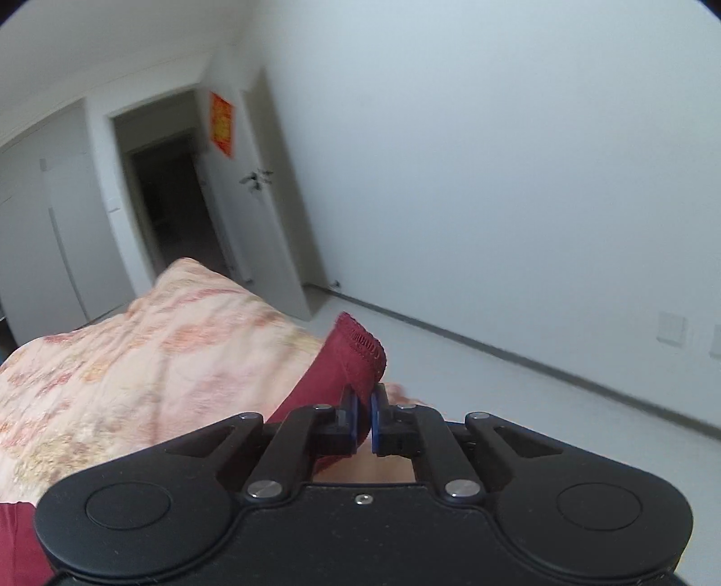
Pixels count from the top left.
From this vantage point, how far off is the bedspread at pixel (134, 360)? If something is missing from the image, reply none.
roughly 505 mm
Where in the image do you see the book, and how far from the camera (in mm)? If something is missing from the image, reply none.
none
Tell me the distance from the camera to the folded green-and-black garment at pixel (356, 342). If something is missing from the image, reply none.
none
